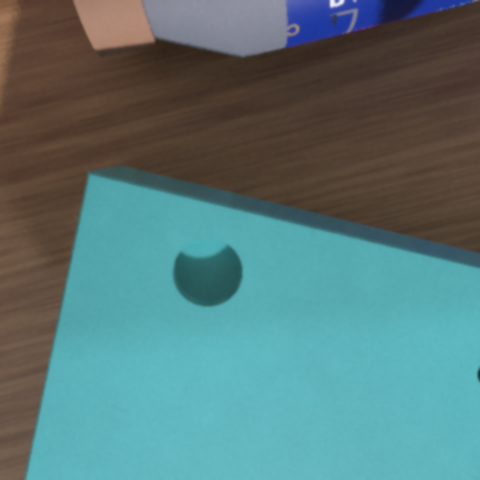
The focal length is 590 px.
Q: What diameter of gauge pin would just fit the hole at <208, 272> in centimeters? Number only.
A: 1.5
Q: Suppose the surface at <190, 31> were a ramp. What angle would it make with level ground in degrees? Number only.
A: 67
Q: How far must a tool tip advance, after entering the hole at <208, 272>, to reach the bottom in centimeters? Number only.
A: 0.5
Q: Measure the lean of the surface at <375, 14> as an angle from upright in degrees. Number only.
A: 18
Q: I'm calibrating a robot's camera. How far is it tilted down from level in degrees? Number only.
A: 81
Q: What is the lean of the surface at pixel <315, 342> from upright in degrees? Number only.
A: 90
